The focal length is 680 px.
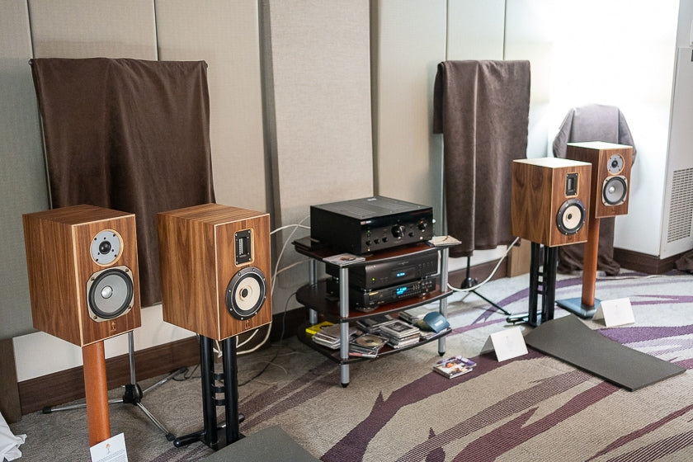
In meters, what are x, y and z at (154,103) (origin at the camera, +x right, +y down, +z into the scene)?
(-0.74, -0.49, 2.61)

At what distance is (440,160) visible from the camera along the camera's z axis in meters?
3.76

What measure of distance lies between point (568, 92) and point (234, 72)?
233 centimetres

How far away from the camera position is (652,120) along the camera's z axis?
4.09 m

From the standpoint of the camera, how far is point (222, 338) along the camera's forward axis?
2.15 m

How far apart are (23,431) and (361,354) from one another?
1318mm

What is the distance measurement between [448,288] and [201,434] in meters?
1.35

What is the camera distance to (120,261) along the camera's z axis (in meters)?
2.07

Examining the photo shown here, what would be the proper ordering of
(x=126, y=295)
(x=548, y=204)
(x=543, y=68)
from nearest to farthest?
(x=126, y=295) → (x=548, y=204) → (x=543, y=68)

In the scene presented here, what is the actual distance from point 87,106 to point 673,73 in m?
3.25

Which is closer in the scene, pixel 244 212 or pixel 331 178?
pixel 244 212

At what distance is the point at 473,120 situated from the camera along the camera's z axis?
3600 mm

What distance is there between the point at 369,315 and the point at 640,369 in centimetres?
120

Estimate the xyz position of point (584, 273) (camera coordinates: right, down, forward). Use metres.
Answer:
(1.25, 0.22, 3.58)

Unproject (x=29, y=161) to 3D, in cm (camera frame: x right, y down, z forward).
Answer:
(-115, -25, 246)

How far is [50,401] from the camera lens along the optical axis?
106 inches

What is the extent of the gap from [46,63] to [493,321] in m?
2.39

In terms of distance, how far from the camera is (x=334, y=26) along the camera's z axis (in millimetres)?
3154

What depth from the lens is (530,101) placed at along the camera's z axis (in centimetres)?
404

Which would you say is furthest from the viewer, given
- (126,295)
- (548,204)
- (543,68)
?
(543,68)

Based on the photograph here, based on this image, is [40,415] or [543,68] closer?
[40,415]

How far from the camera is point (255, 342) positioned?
3221mm

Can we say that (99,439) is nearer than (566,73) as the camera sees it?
Yes
